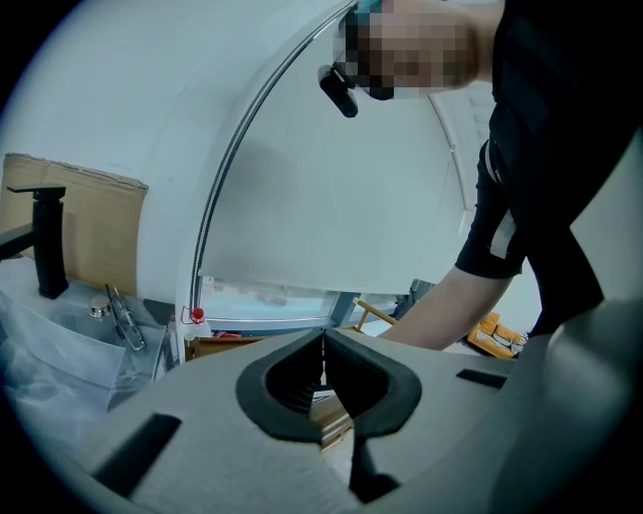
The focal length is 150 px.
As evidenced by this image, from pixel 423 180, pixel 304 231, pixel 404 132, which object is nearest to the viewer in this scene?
pixel 304 231

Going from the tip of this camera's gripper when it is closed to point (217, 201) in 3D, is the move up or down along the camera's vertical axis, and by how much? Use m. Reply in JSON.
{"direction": "up", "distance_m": 0.230}

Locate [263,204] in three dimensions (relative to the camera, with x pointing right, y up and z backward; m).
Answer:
(-0.203, 0.183, -0.502)

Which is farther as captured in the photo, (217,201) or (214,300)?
(214,300)

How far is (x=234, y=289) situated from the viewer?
92.0cm

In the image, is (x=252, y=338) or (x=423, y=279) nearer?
(x=252, y=338)

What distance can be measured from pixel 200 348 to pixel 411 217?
4.660 feet

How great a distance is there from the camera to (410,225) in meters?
1.113

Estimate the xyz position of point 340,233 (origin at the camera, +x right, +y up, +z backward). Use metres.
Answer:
(0.094, 0.110, -0.731)

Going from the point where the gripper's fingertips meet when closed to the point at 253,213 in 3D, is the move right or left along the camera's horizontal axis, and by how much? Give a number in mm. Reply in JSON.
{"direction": "left", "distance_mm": 243}

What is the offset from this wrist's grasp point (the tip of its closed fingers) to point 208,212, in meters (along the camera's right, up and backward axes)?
(-0.370, 0.194, -0.303)

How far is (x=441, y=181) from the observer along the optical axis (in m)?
1.325

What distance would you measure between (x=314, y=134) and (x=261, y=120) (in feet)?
0.701

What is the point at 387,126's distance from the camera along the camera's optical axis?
27.53 inches

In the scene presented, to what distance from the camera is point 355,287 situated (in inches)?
36.43

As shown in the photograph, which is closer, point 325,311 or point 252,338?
point 252,338

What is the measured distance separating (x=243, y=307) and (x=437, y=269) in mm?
2605

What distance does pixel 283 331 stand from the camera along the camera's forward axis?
2.748 ft

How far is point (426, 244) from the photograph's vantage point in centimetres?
142.4

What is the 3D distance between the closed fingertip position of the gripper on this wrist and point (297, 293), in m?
1.138

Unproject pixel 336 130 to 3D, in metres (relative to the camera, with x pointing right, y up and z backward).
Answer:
(0.066, 0.555, -0.551)

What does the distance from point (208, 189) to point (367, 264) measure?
0.876m

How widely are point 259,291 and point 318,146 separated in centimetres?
97.3

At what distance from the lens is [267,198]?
0.502m

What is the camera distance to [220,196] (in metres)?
0.416

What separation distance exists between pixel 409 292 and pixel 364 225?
120.6cm

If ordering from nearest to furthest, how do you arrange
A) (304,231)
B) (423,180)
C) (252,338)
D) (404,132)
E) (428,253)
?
(252,338) → (304,231) → (404,132) → (423,180) → (428,253)
